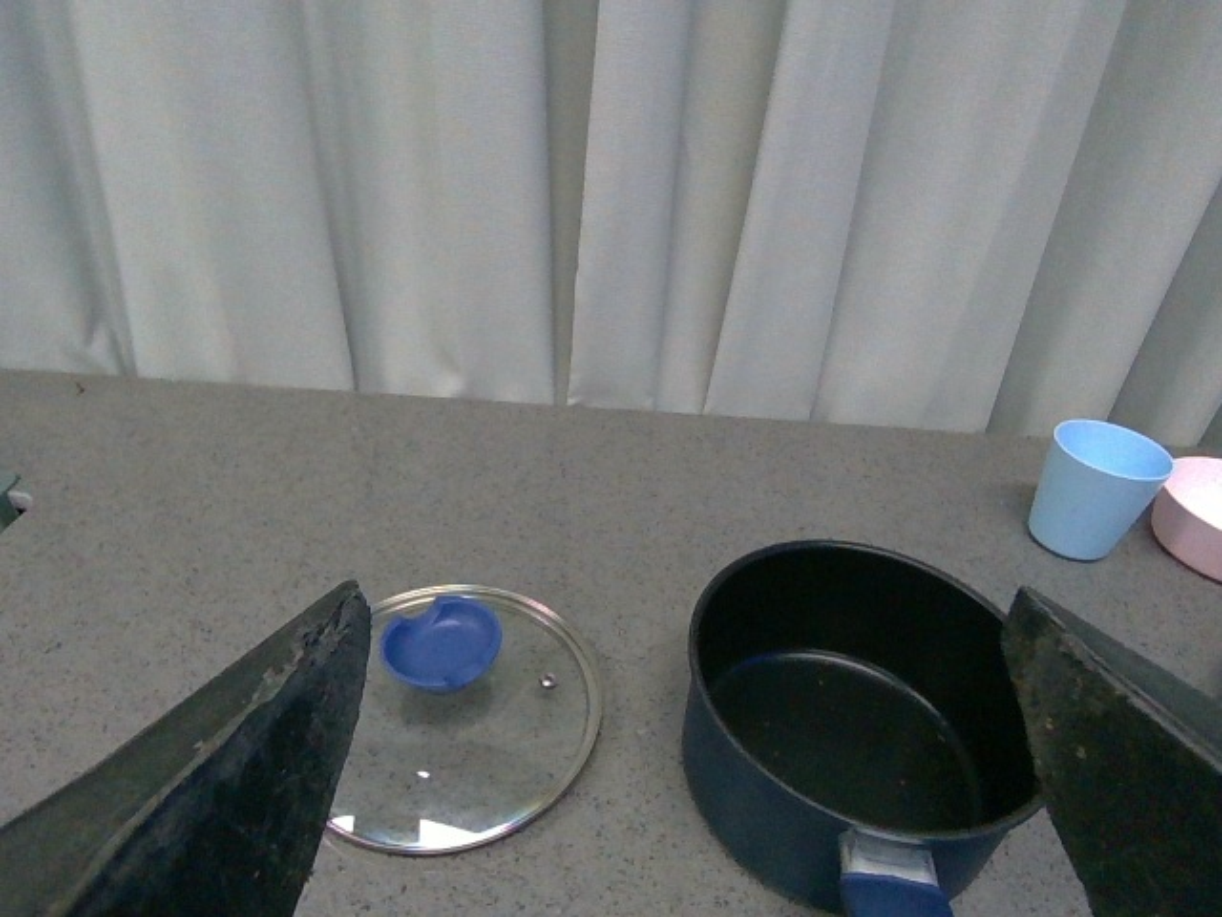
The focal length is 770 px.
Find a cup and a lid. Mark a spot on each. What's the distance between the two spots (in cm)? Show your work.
Cup: pixel (1104, 469), depth ≈ 51.5 cm
Lid: pixel (451, 768), depth ≈ 38.5 cm
Difference in the image plane ≈ 44.4 cm
Depth difference = 51.5 − 38.5 = 13.0 cm
Distance = √(difference in the image plane² + depth difference²) = √(44.4² + 13.0²) = 46.3 cm
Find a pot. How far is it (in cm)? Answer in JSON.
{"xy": [854, 740], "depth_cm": 40.8}
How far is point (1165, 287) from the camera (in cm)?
63.0
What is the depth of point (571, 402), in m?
0.699
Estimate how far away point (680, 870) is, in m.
0.350
